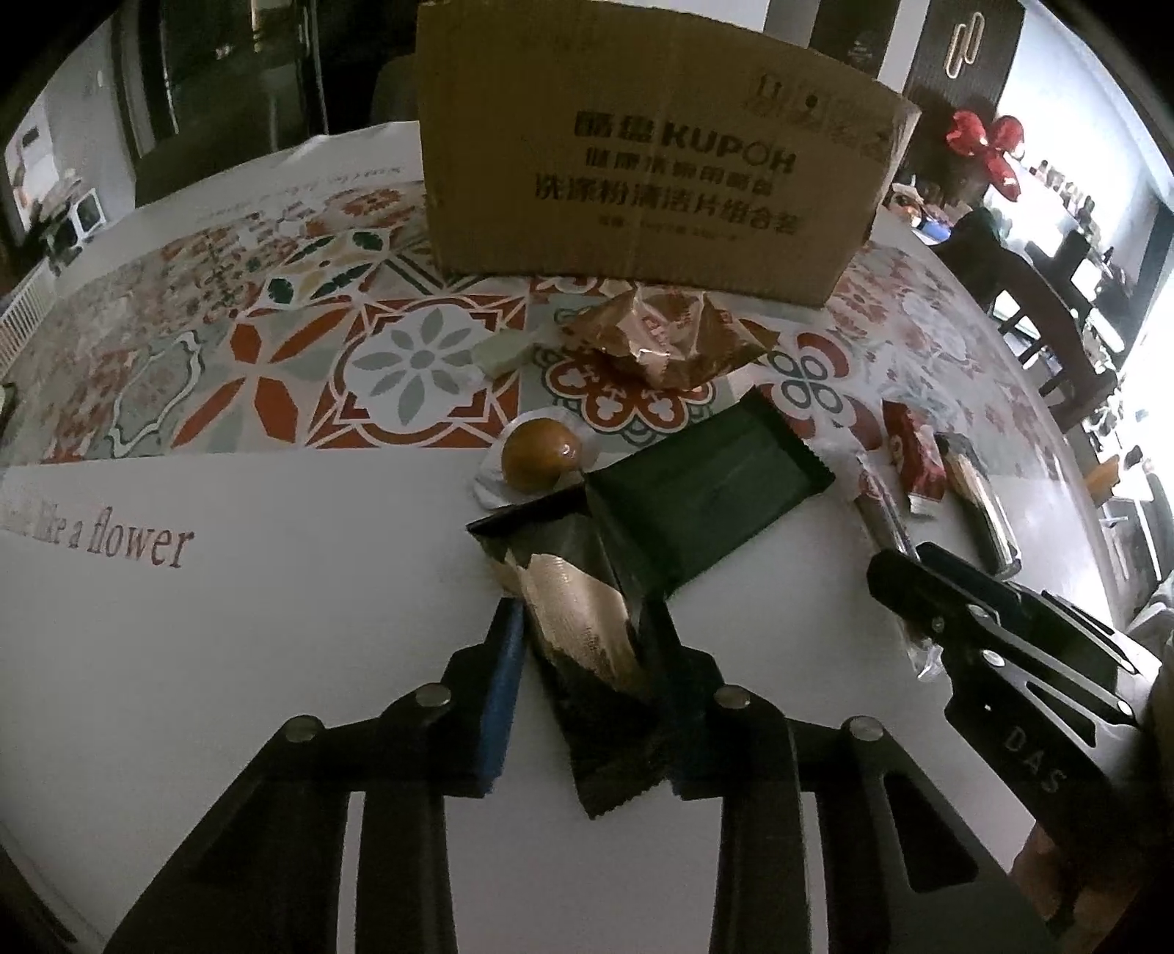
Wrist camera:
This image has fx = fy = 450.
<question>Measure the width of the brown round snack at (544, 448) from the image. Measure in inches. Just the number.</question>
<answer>1.1</answer>
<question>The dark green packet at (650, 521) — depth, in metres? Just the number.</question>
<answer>0.141</answer>
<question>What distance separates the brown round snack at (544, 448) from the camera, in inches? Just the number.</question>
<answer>5.7</answer>
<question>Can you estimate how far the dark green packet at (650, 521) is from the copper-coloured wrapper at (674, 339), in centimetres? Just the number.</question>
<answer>7.2</answer>
